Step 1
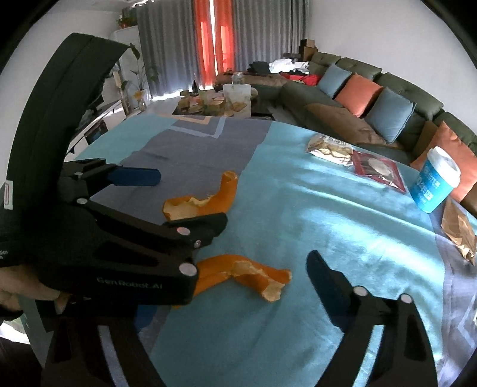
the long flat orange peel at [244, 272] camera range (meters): 0.11
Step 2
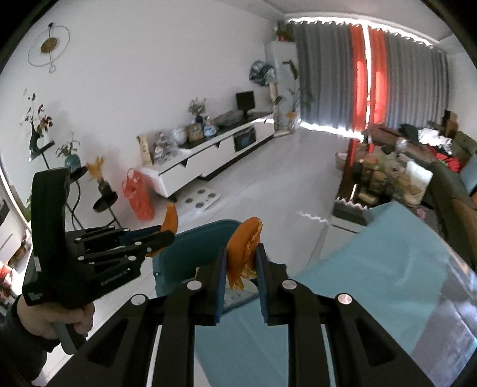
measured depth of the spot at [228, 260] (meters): 0.11
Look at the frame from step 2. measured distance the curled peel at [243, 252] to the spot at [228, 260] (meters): 0.01
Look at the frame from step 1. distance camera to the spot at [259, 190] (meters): 0.18
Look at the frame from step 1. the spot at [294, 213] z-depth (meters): 0.16
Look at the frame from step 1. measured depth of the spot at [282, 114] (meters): 1.93
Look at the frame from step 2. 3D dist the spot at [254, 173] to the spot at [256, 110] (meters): 1.56
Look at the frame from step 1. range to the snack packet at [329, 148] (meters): 0.21
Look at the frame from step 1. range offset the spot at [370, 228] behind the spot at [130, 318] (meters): 0.09
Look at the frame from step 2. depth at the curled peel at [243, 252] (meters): 0.11
